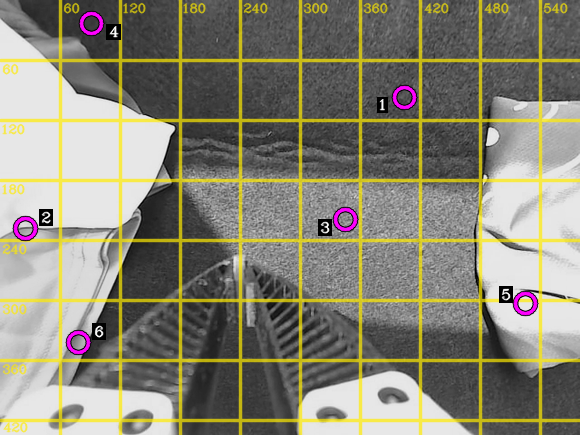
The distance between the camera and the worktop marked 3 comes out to 237 mm.
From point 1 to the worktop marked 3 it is 74 mm.
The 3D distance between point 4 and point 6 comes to 176 mm.
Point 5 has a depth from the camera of 235 mm.
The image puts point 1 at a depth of 224 mm.
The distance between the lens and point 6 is 238 mm.
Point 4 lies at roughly 220 mm from the camera.
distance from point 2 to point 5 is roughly 275 mm
